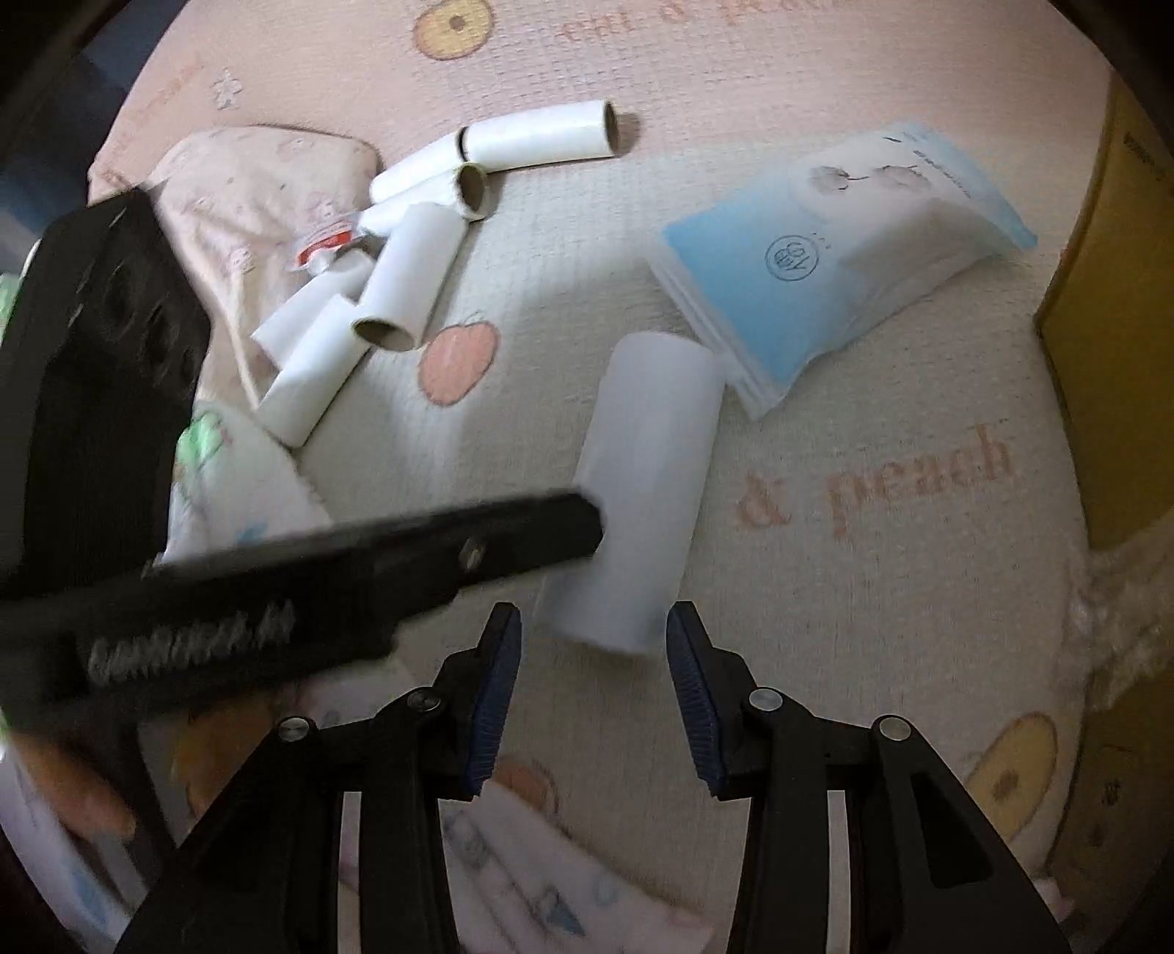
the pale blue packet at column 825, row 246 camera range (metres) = 0.13
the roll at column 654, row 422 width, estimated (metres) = 0.04
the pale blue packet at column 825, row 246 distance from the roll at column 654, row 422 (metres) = 0.09
